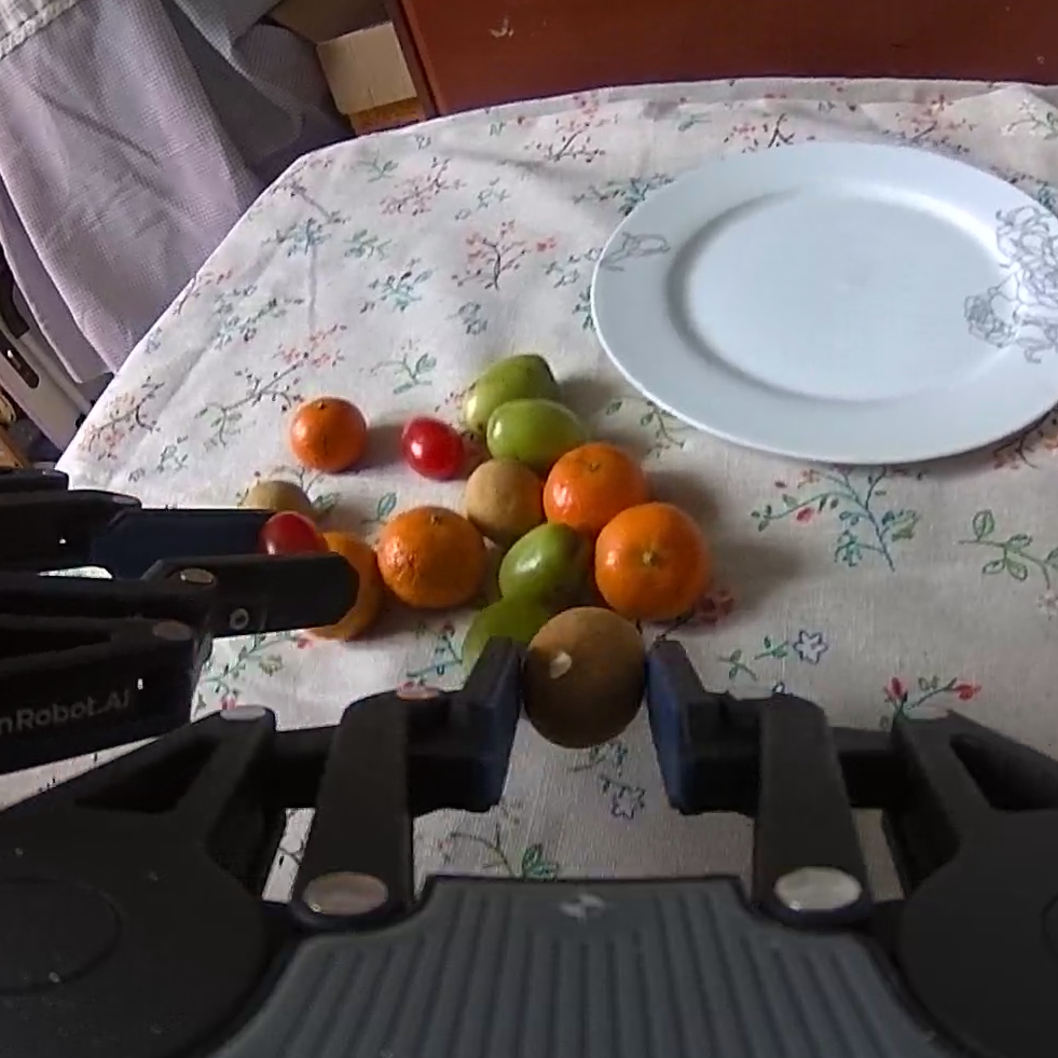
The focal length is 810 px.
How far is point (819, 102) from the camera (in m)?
0.413
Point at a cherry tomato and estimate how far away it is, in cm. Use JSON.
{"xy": [431, 447], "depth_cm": 28.1}
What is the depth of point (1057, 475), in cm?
22.2
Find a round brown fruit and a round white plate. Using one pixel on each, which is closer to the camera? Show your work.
Round brown fruit: at (581, 685), depth ≈ 13.4 cm
Round white plate: at (815, 300), depth ≈ 30.3 cm
Depths: 13.4 < 30.3
Answer: round brown fruit
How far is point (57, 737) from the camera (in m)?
0.100
